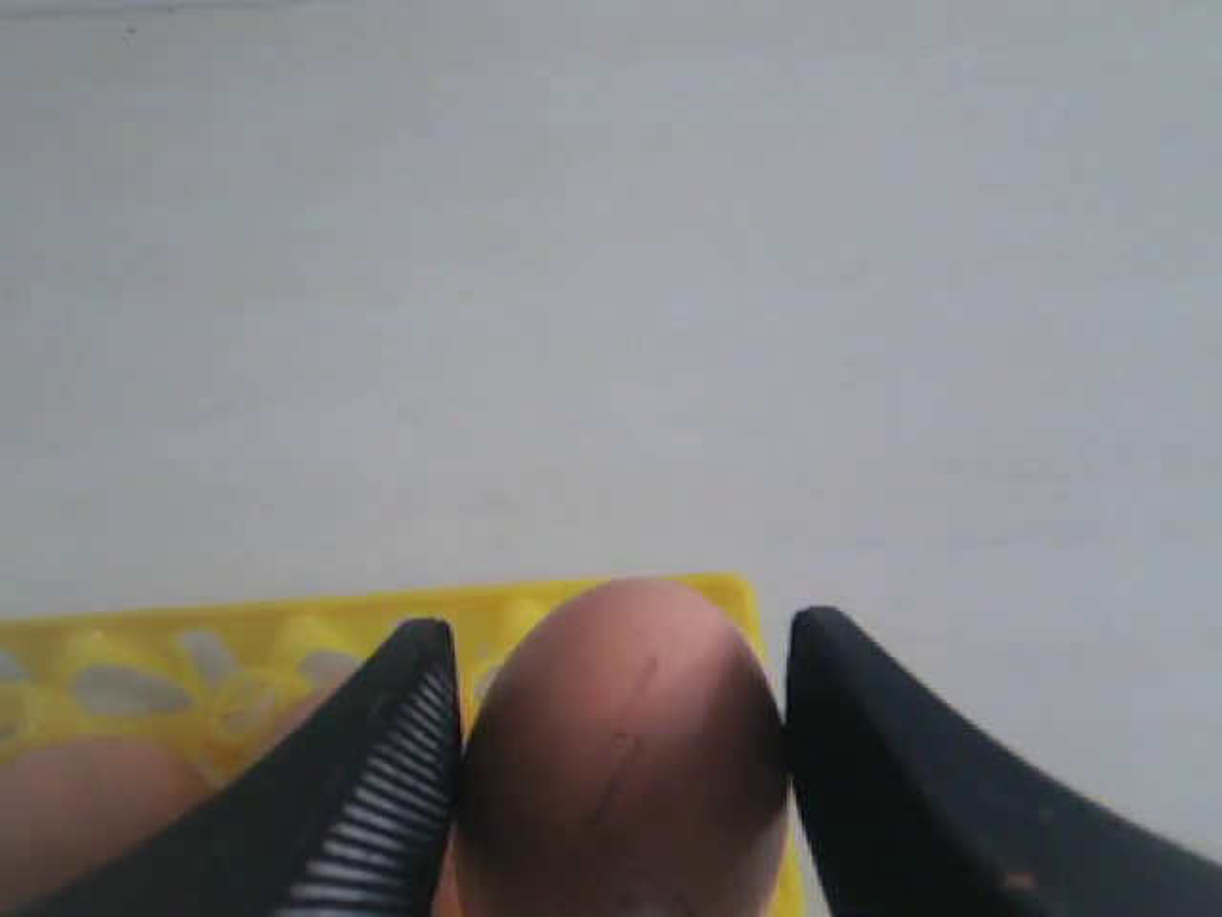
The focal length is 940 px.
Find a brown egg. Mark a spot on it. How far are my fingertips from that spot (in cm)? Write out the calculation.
Where the fingertips would meet: pixel (619, 685), depth: about 12.0 cm
Brown egg: pixel (625, 788), depth: about 9.8 cm
Forward = object depth - fingertip depth = 9.8 - 12.0 = -2.2 cm
Right of the fingertips: about 0.0 cm
Down from the fingertips: about 0.4 cm
Total distance = sqrt(forward^2 + right^2 + down^2) = sqrt((-2.2)^2 + 0.0^2 + 0.4^2) = 2.2 cm
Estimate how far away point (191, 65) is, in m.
0.362
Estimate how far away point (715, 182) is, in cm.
31.1
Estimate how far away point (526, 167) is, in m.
0.321
